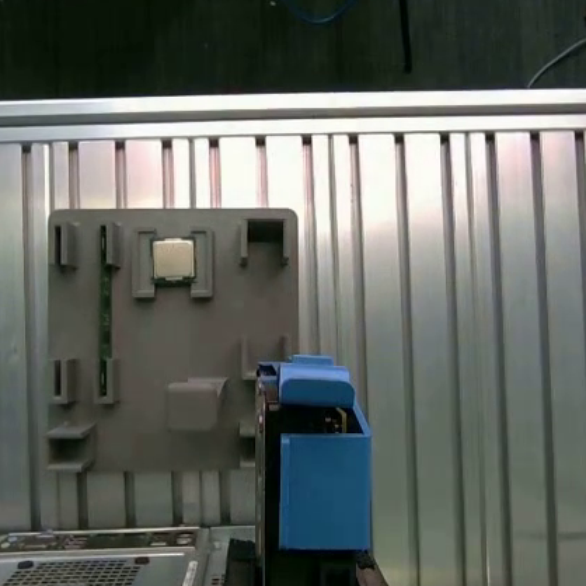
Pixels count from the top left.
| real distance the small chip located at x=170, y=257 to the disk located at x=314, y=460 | 34.6 centimeters. |
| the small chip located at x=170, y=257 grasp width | 3.3 centimeters. |
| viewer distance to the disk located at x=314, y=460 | 12.0 centimeters. |
